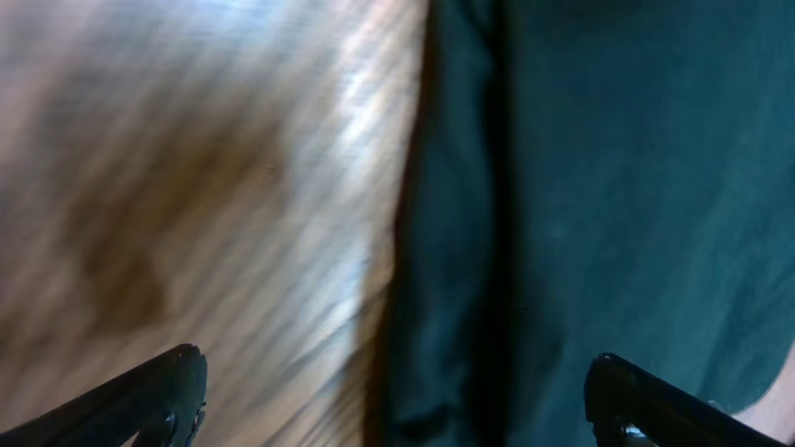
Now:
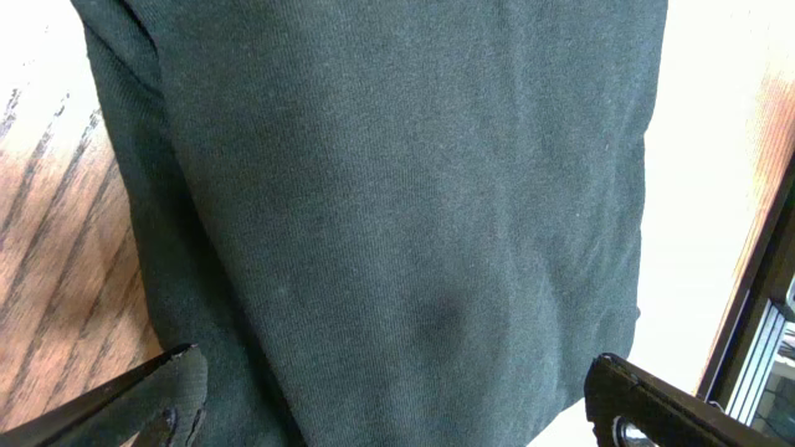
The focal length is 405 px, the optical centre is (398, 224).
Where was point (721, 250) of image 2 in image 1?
out of view
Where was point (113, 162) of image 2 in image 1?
[403, 82]
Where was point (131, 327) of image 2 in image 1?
[365, 234]
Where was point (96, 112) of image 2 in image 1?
[407, 33]
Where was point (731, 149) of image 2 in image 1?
out of view
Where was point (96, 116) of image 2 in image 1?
[406, 37]
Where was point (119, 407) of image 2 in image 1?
on the gripper
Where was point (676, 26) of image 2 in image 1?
out of view
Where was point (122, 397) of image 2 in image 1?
on the gripper
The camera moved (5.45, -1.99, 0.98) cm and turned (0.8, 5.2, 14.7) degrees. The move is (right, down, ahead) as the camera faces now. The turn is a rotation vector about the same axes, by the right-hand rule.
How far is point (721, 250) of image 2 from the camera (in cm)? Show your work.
Same point in image 1: out of view, so can't triangulate
Estimated depth ~ 28.9 cm
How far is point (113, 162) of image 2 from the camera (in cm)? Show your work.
Same point in image 1: (403, 82)
Lens distortion: small
Corrected for the turn = (403, 82) rotated by (-0.8, -5.2, -14.7) degrees = (331, 95)
Disparity in x = 331 - 113 = 218 px
Pixels from centre = 331 - 398 = -67 px
Depth = (focal length * move right - pixels from centre * move ahead) / disparity = (405 * 5.45 - (-67) * 0.98) / 218 = (2207.25 - (-65.66)) / 218 = 2272.91 / 218 = 10.4 cm
